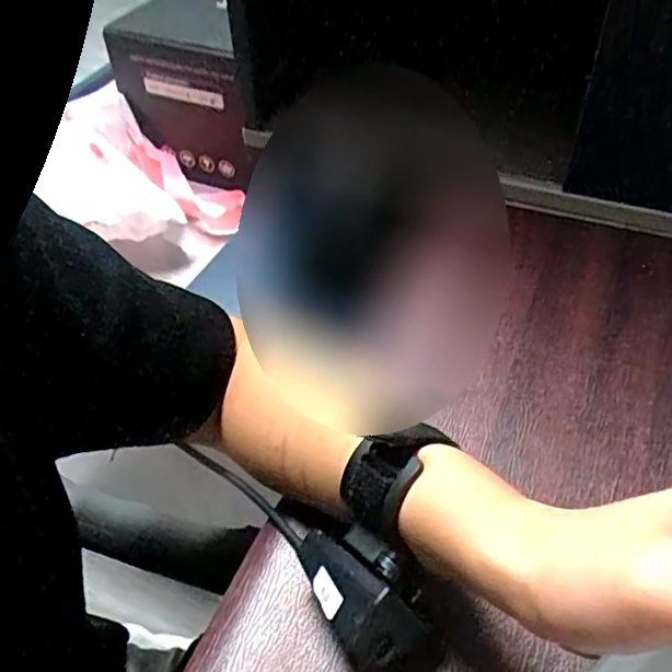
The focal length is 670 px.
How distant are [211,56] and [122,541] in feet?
1.64

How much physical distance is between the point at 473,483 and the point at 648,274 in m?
0.37

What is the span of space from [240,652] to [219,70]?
593 millimetres

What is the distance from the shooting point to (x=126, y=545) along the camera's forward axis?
48.8 cm

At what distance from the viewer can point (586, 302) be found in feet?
2.08

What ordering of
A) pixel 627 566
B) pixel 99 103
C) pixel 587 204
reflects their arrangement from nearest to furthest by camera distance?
1. pixel 627 566
2. pixel 587 204
3. pixel 99 103

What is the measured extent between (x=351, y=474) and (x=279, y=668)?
0.332 ft

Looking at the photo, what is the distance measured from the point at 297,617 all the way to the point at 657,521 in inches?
7.65

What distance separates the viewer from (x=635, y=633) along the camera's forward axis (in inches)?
7.23

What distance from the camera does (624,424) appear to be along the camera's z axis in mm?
405

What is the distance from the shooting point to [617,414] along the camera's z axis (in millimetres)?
404

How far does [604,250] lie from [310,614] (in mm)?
409

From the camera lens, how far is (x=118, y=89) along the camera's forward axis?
0.78 metres

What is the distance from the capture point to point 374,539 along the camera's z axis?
295 millimetres

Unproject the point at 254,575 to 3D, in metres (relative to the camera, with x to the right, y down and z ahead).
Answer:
(-0.042, 0.123, 0.344)

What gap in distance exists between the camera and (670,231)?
51.5 centimetres

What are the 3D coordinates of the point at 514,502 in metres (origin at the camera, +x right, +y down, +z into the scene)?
(0.066, 0.062, 0.248)

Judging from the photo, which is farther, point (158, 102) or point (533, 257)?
point (158, 102)

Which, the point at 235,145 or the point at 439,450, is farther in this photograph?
the point at 235,145

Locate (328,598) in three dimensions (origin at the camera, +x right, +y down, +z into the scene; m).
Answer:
(-0.003, 0.115, 0.294)

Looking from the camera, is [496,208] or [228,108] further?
[228,108]

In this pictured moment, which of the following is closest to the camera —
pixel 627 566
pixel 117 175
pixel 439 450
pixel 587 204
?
pixel 627 566

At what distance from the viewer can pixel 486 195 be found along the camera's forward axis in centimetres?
57.9
